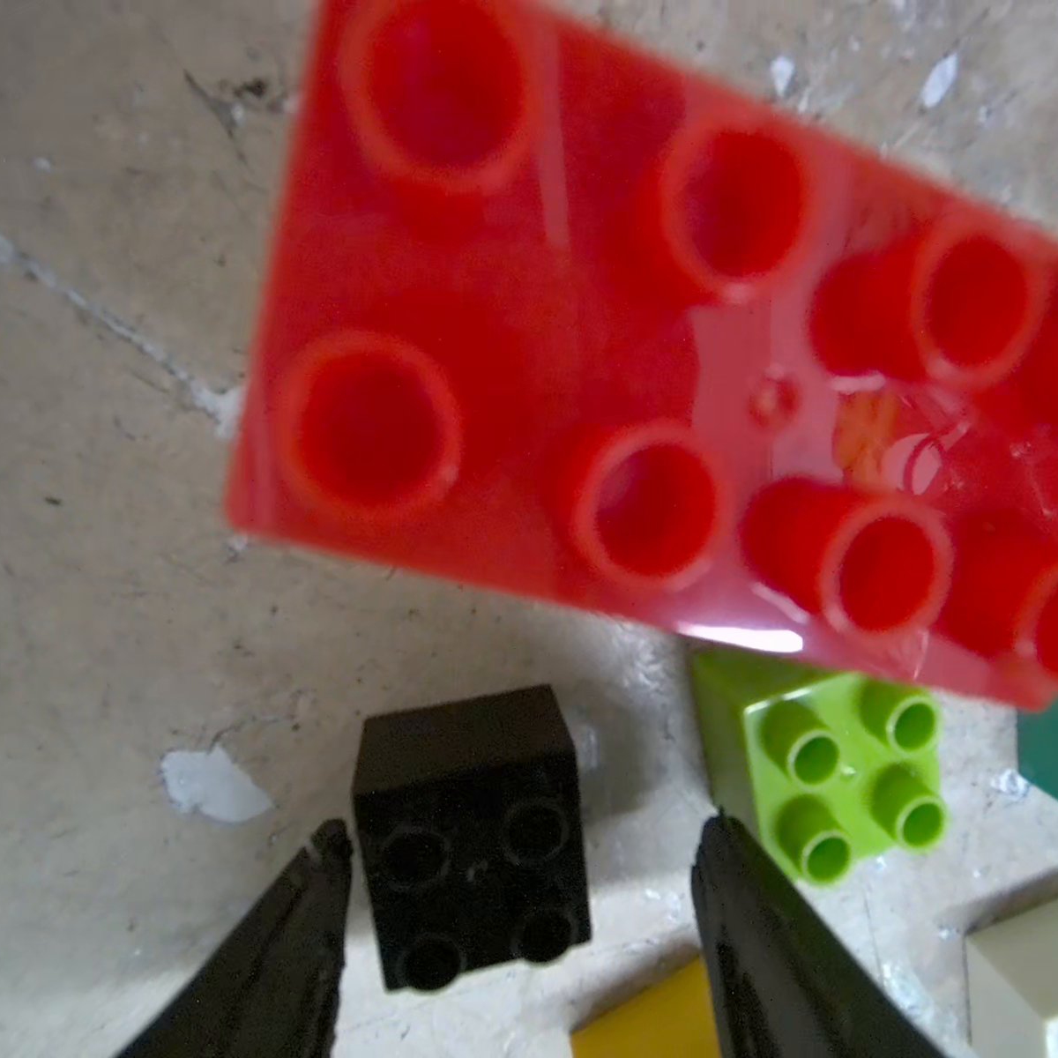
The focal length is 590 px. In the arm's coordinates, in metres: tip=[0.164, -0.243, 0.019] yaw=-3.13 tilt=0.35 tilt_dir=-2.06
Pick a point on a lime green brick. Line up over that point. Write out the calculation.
Lime green brick: pixel (832, 769)
Going straight down, the gripper lands at: (538, 854)
Gap right in the image: about 0.043 m
Gap up in the image: about 0.016 m
Image right, in the arm's axes = (cos(yaw), sin(yaw)) = (cos(-3.13), sin(-3.13)) = (-1.000, -0.012)
Image up, in the arm's axes = (-sin(yaw), cos(yaw)) = (0.012, -1.000)
Move = gap right * image right + gap up * image up = 0.043 * (-1.000, -0.012) + 0.016 * (0.012, -1.000) = (-0.043, -0.017) m
Goal = tip + move = (0.164, -0.243) + (-0.043, -0.017) = (0.121, -0.260) m
Distance to move = sqrt((-0.043)^2 + (-0.017)^2) = 0.046 m
Lined up already (within 0.02 m)? 0.046 >= 0.02, so no
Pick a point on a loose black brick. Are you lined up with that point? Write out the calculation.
Loose black brick: pixel (471, 842)
Going straight down, the gripper lands at: (538, 854)
Gap right in the image: about -0.011 m
Gap up in the image: about 0.011 m
Image right, in the arm's axes = (cos(yaw), sin(yaw)) = (cos(-3.13), sin(-3.13)) = (-1.000, -0.012)
Image up, in the arm's axes = (-sin(yaw), cos(yaw)) = (0.012, -1.000)
Move = gap right * image right + gap up * image up = -0.011 * (-1.000, -0.012) + 0.011 * (0.012, -1.000) = (0.011, -0.011) m
Goal = tip + move = (0.164, -0.243) + (0.011, -0.011) = (0.175, -0.254) m
Distance to move = sqrt(0.011^2 + (-0.011)^2) = 0.016 m
Lined up (within 0.02 m)? 0.016 < 0.02, so yes
